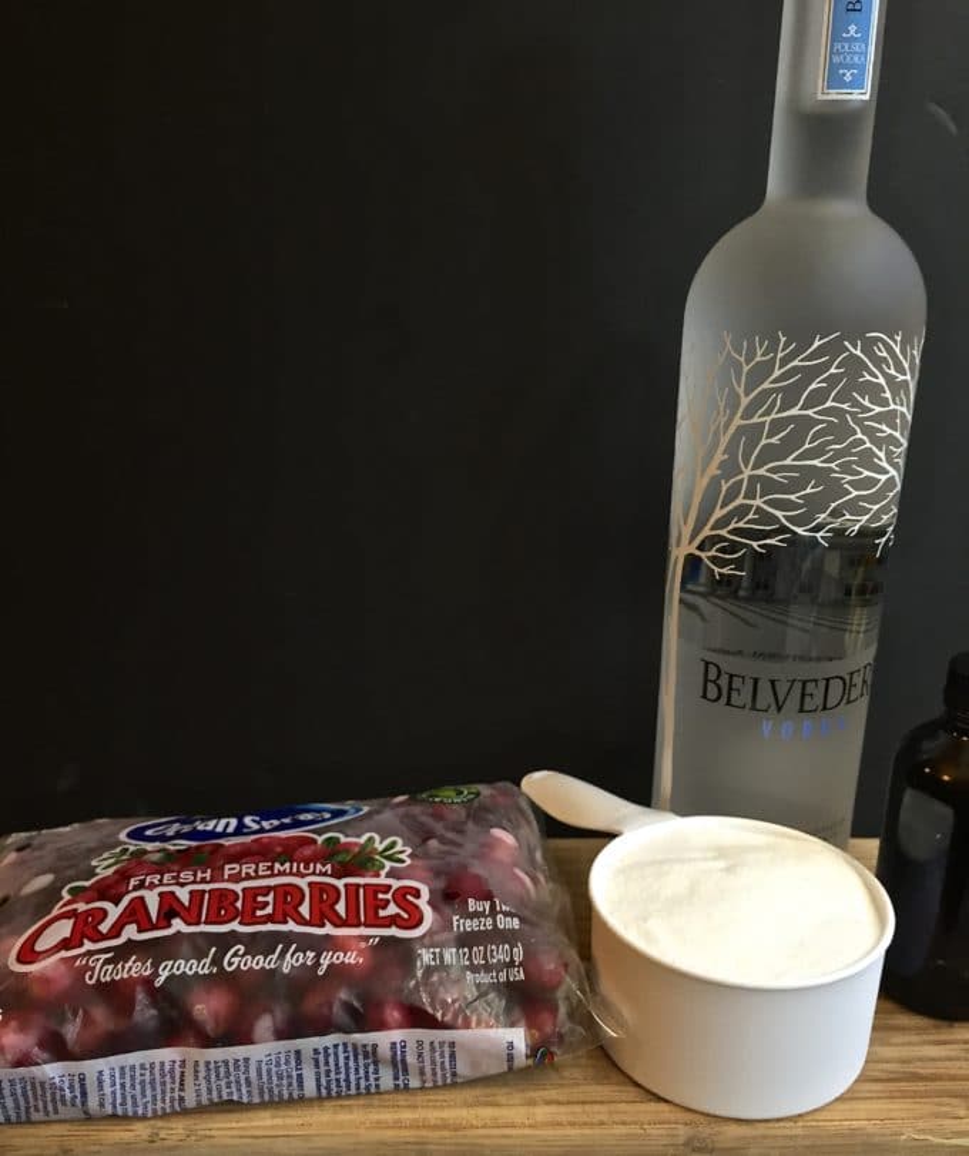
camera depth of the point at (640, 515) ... 25 in
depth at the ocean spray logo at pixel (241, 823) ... 23 in
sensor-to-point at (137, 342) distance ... 24 in
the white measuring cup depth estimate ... 19 in
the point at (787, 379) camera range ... 22 in
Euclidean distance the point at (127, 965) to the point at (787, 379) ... 11 in
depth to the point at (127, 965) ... 20 in
